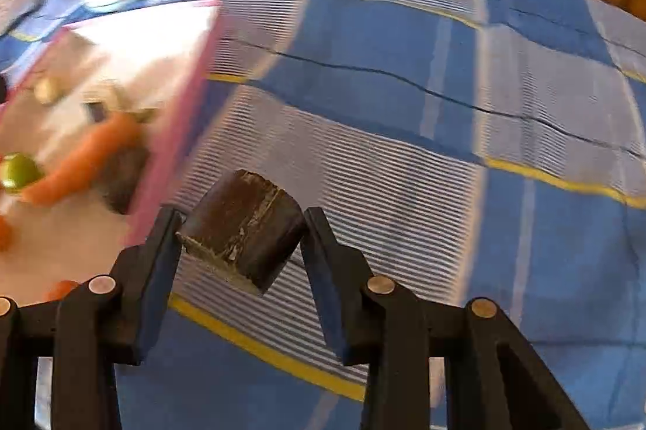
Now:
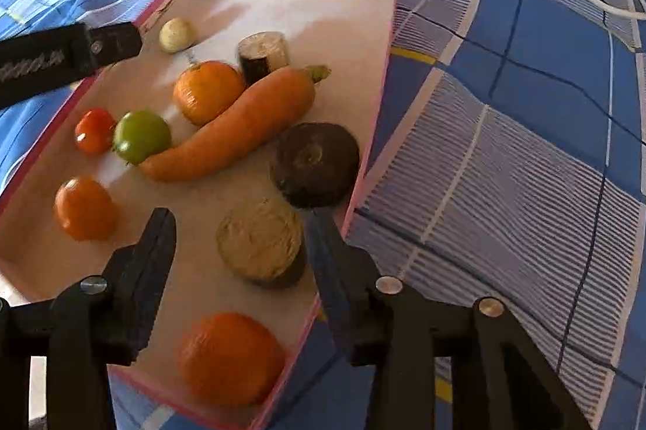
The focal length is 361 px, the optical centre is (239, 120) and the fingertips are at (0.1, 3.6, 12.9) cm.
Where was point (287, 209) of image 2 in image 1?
[118, 215]
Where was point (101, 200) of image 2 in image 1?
out of view
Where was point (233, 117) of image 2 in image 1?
[78, 151]
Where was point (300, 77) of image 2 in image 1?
[125, 113]
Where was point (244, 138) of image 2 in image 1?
[84, 165]
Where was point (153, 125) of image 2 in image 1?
[24, 164]
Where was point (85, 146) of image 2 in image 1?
out of view
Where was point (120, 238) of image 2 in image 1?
[13, 250]
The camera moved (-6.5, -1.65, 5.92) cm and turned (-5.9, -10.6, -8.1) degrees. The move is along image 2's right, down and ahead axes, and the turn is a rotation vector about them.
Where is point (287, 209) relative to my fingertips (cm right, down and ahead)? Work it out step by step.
In image 1: (118, 215)
Lens distortion: too large to triangulate
Estimated depth ≈ 14.2 cm
Right of the camera = (x − centre x) × depth ÷ focal length = (287 − 239) × 14.2 ÷ 361 = 1.9 cm
Down from the camera = (y − centre y) × depth ÷ focal length = (209 − 120) × 14.2 ÷ 361 = 3.5 cm
From the fingertips = (right, down, depth) − fingertips = (1.9, 3.5, 14.2) − (0.1, 3.6, 12.9) = (1.8, -0.1, 1.3) cm
Between the fingers? maybe
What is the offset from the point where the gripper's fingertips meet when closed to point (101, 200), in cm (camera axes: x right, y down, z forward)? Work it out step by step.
In image 1: out of view, so can't triangulate
Estimated depth ≈ 17.2 cm
Right of the camera ≈ -7.1 cm
Down from the camera ≈ 4.1 cm
From the fingertips = (right, down, depth) − fingertips = (-7.1, 4.1, 17.2) − (0.1, 3.6, 12.9) = (-7.2, 0.5, 4.3) cm
Between the fingers? no
